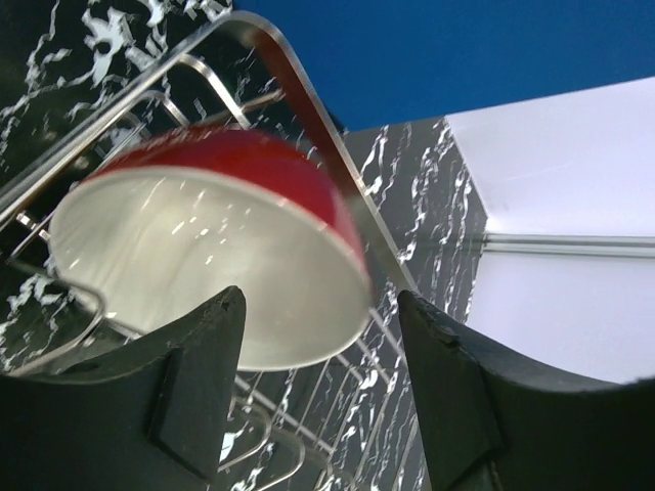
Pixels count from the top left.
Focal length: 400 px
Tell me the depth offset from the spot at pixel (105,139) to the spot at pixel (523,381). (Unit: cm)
roughly -12.8 cm
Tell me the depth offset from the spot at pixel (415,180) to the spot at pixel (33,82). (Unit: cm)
roughly -30.5 cm
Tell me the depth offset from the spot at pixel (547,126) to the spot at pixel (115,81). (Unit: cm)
roughly -30.7 cm
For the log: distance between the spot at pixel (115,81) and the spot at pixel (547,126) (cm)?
roughly 50.0 cm
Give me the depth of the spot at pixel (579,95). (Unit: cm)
roughly 45.2 cm
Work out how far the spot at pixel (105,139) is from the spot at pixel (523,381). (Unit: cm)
roughly 21.0 cm
